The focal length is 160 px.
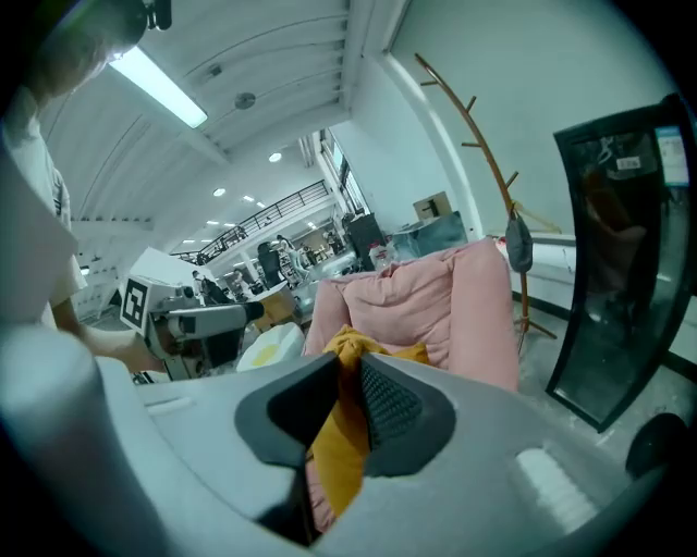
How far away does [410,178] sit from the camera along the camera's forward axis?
1628 mm

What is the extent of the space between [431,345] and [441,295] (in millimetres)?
144

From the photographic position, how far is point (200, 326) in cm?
14.0

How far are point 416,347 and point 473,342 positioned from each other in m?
0.135

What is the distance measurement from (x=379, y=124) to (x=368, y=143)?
466 millimetres

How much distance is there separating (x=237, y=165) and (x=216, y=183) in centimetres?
41.9

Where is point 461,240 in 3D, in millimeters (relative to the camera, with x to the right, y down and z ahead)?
(984, -277, 1266)

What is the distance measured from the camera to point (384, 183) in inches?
86.12

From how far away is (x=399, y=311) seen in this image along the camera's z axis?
17.72 inches

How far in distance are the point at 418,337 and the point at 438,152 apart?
4.858 ft

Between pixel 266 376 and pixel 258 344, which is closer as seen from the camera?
pixel 266 376

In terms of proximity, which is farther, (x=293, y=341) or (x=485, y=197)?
(x=293, y=341)

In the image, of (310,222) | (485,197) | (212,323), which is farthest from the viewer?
(310,222)

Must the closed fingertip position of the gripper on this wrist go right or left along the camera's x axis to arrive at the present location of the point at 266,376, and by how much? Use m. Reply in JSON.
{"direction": "left", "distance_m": 0.031}

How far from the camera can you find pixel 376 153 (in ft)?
6.400

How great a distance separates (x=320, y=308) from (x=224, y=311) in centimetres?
47.3

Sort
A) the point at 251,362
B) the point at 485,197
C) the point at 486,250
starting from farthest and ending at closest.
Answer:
the point at 251,362, the point at 485,197, the point at 486,250

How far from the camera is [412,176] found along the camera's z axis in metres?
1.573

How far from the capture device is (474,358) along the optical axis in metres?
0.252

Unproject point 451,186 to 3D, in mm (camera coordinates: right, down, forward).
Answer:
(869, -731, 1169)

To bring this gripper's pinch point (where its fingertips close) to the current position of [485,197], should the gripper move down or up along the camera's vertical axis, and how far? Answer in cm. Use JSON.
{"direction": "up", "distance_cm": 68.2}

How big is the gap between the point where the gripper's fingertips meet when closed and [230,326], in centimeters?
13.5

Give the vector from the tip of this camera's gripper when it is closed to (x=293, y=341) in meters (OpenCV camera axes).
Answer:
(-0.587, 0.683, 1.530)

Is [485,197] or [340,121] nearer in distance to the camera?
[485,197]

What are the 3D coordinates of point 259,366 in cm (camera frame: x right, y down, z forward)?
(-91.3, 96.1, 143.1)

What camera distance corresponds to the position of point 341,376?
0.101 metres

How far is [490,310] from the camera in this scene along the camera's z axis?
0.826 feet
